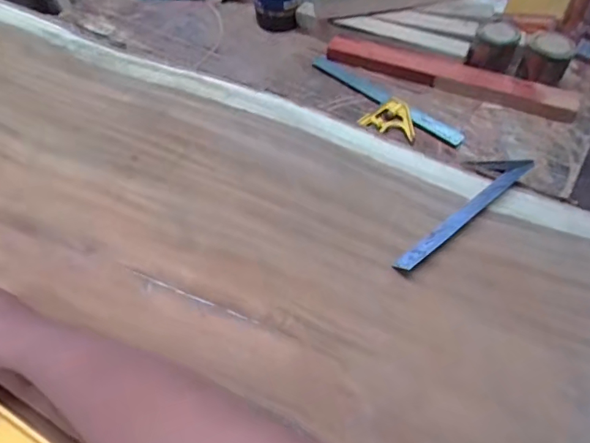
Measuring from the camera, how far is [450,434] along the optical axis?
426mm

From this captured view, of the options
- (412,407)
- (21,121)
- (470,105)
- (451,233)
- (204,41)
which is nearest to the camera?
(412,407)

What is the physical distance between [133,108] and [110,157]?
93 mm

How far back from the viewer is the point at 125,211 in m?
0.560

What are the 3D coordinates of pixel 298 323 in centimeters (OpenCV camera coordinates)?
(0.3, 10.4, 48.8)

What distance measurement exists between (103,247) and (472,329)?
16.09 inches

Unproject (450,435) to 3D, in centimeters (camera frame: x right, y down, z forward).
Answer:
(13.8, 19.0, 42.5)

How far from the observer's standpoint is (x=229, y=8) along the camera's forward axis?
3.210 ft

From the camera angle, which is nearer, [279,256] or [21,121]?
[279,256]

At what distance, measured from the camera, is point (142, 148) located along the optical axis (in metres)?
0.624

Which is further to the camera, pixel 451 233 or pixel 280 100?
pixel 280 100

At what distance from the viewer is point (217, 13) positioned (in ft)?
3.182

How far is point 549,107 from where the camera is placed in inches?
31.77

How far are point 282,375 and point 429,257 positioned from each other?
0.686 feet

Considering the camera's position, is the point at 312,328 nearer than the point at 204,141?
Yes

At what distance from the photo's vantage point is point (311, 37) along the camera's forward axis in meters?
0.890

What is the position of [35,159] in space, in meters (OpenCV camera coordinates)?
(-0.335, -0.080, 0.616)

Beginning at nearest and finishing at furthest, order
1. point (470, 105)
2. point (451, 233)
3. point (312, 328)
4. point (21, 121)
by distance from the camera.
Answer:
point (312, 328), point (451, 233), point (21, 121), point (470, 105)

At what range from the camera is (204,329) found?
47.9cm

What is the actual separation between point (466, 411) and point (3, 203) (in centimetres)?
56.3

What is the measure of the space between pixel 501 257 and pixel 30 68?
0.720 metres

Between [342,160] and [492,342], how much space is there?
273 millimetres

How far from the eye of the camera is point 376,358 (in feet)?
1.517
